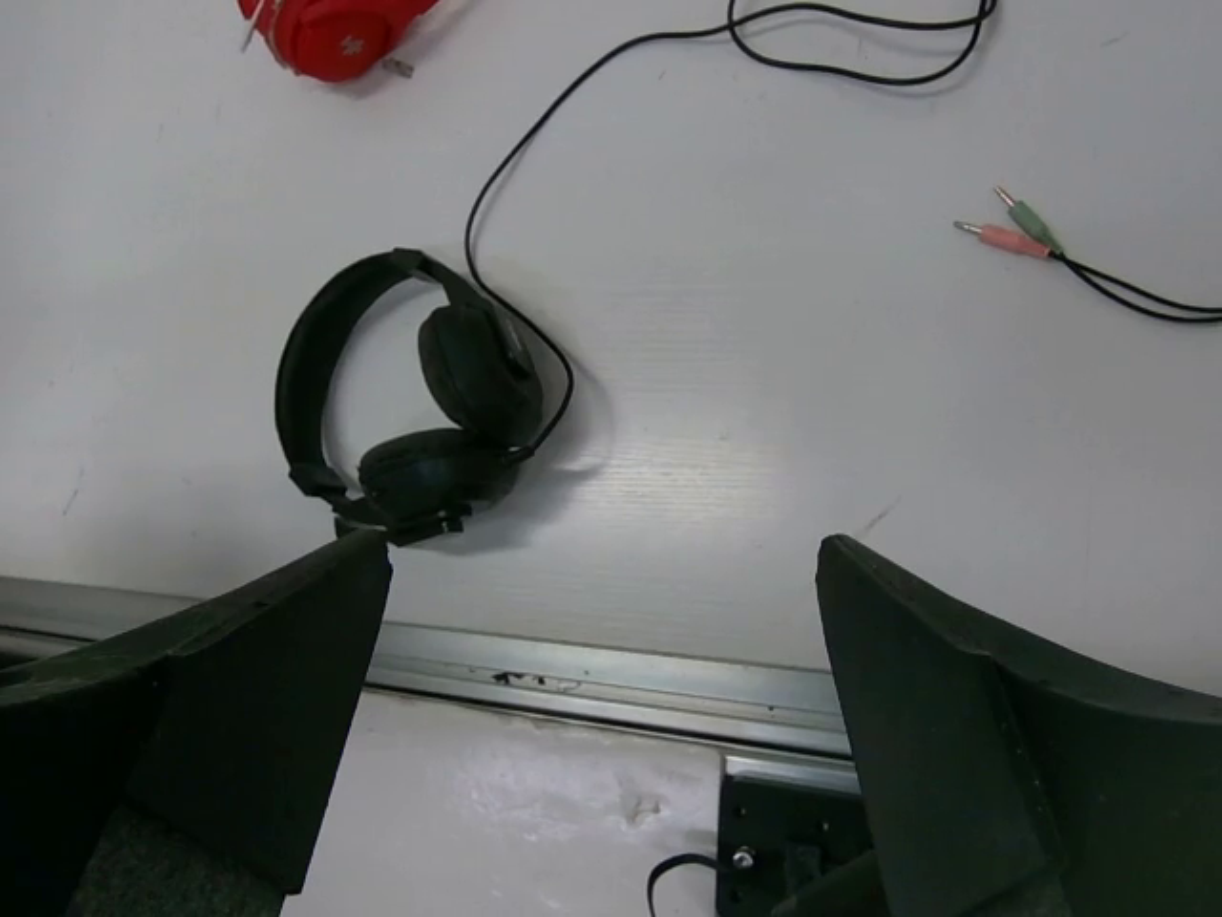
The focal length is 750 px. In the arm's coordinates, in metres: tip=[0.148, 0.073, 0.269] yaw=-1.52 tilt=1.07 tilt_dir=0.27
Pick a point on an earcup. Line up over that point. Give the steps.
Earcup: pixel (485, 392)
Spot straight below the gripper: (808, 562)
Gap right in the image ~ -0.151 m
Gap up in the image ~ 0.088 m
Image right, in the arm's axes = (cos(yaw), sin(yaw)) = (cos(-1.52), sin(-1.52)) = (0.051, -0.999)
Image up, in the arm's axes = (-sin(yaw), cos(yaw)) = (0.999, 0.051)
Move = gap right * image right + gap up * image up = -0.151 * (0.051, -0.999) + 0.088 * (0.999, 0.051) = (0.080, 0.155) m
Goal = tip + move = (0.148, 0.073) + (0.080, 0.155) = (0.228, 0.228) m
Distance to move = sqrt(0.080**2 + 0.155**2) = 0.174 m
Already lined up (within 0.02 m)? 0.174 >= 0.02, so no
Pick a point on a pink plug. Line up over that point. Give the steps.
Pink plug: pixel (999, 237)
Spot straight below the gripper: (808, 562)
Gap right in the image ~ 0.101 m
Gap up in the image ~ 0.160 m
Image right, in the arm's axes = (cos(yaw), sin(yaw)) = (cos(-1.52), sin(-1.52)) = (0.051, -0.999)
Image up, in the arm's axes = (-sin(yaw), cos(yaw)) = (0.999, 0.051)
Move = gap right * image right + gap up * image up = 0.101 * (0.051, -0.999) + 0.160 * (0.999, 0.051) = (0.165, -0.093) m
Goal = tip + move = (0.148, 0.073) + (0.165, -0.093) = (0.313, -0.020) m
Distance to move = sqrt(0.165**2 + (-0.093)**2) = 0.189 m
Already lined up (within 0.02 m)? 0.189 >= 0.02, so no
